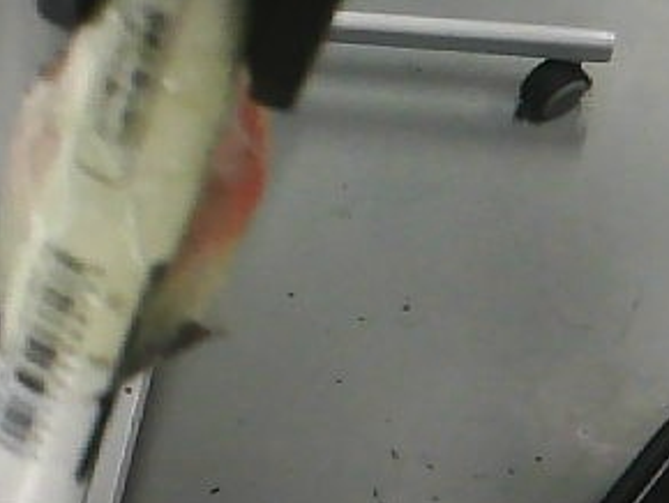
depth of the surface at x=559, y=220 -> I'd estimate 1.130 meters.
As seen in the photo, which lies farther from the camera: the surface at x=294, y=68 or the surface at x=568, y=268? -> The more distant is the surface at x=568, y=268.
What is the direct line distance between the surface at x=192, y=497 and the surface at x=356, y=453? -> Around 0.159 meters.
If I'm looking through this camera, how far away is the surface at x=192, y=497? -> It's 1.049 meters away.
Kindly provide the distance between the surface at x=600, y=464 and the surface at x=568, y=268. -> 0.187 meters or so.
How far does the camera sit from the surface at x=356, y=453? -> Looks like 1.057 meters.
